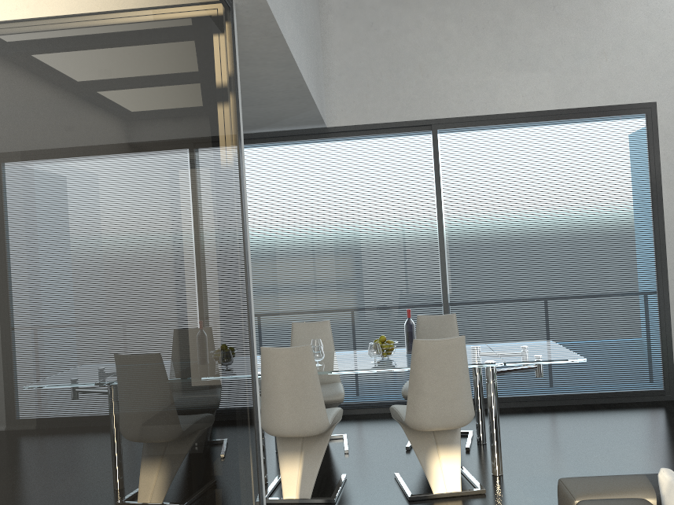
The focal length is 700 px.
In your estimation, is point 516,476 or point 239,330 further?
point 516,476

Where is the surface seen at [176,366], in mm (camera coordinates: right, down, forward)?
(-479, 339, 2077)

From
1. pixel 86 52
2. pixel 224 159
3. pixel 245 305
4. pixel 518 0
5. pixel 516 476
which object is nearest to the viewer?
pixel 86 52

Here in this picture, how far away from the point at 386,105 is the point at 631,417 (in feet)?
11.3

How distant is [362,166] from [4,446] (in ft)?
18.2

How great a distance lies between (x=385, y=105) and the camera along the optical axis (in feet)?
21.4

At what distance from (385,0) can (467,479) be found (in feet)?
14.2

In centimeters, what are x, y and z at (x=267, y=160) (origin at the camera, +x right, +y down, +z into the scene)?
(-66, -88, 661)

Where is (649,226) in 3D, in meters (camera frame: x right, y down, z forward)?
(2.83, -0.23, 6.34)

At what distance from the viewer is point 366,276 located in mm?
6521

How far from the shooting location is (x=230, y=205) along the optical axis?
293cm

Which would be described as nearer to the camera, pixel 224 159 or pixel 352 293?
pixel 224 159

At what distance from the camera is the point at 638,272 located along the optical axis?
6338 millimetres

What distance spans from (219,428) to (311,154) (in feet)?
14.3

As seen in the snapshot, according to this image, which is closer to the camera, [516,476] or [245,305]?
[245,305]

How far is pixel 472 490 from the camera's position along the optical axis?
419 centimetres

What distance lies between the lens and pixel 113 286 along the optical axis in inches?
64.6

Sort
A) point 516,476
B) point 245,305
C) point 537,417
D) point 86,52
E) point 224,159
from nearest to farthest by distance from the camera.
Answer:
point 86,52
point 224,159
point 245,305
point 516,476
point 537,417

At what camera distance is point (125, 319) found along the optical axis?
1.70 meters

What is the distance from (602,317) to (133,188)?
18.0 ft

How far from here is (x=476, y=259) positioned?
6.44 m

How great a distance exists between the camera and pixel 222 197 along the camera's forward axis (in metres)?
2.80

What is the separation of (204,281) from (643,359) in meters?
5.12
